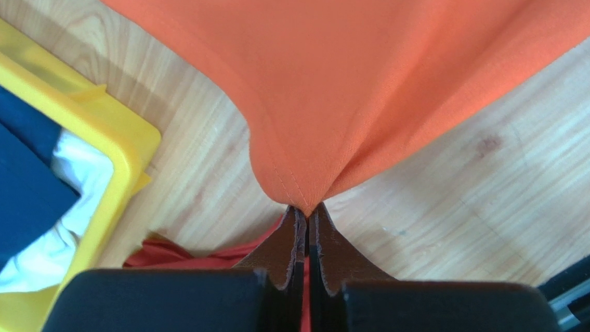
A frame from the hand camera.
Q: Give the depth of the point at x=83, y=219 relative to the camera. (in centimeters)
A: 26.6 cm.
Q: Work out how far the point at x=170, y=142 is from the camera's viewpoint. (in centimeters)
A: I'd say 26.7 cm.
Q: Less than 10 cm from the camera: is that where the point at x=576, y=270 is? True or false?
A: False
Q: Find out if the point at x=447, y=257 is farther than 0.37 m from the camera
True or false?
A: False
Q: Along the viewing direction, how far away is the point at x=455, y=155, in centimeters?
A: Close to 22.5 cm.
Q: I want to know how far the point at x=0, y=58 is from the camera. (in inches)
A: It's roughly 7.9 in from the lens.
